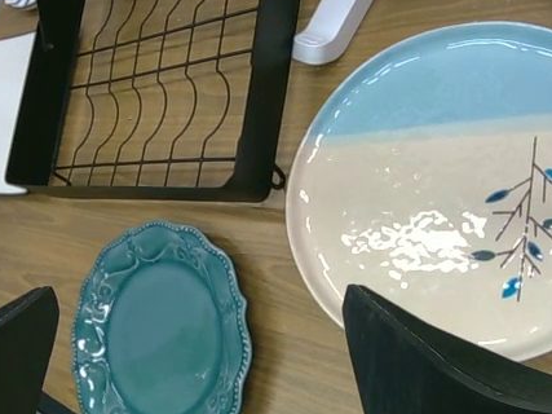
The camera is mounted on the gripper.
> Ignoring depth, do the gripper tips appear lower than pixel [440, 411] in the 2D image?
no
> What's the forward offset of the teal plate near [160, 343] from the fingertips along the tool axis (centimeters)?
12.7 centimeters
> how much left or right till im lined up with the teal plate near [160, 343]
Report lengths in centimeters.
4.2 centimeters left
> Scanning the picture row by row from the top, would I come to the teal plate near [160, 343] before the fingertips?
no
